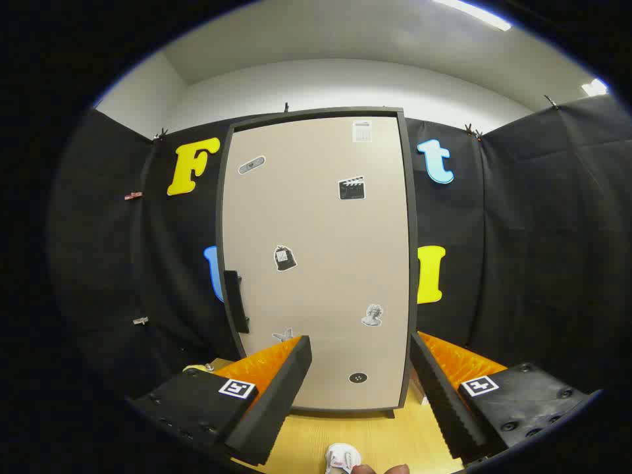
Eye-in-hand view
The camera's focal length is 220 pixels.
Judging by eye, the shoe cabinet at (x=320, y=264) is 36.9 cm from the camera.
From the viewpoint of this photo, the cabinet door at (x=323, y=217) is 36.9 cm away.
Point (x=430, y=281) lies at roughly 81.5 cm from the camera.
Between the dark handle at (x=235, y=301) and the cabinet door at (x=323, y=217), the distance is 25.6 cm.
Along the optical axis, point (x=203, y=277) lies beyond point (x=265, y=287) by 45.9 cm.
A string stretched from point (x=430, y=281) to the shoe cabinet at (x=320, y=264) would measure 67.4 cm.
